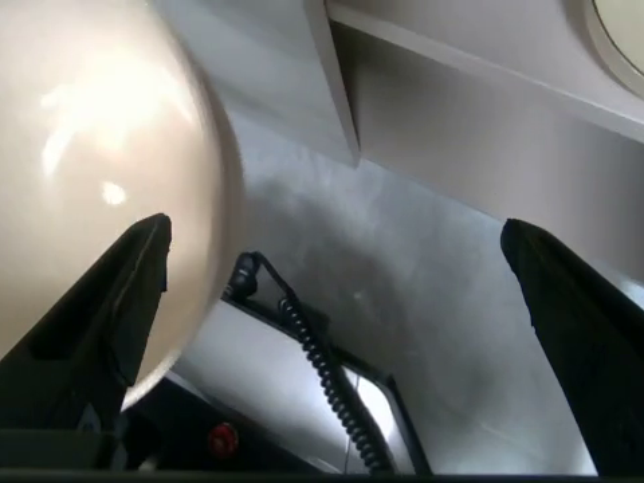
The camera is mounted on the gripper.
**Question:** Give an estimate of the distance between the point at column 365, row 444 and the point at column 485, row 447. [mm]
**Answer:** 292

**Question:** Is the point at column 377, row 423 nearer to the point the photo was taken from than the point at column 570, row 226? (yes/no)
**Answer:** Yes

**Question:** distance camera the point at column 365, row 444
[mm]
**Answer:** 386

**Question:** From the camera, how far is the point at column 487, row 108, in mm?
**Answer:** 497

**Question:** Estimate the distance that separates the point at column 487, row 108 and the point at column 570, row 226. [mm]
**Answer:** 158

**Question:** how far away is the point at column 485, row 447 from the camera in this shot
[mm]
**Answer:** 593

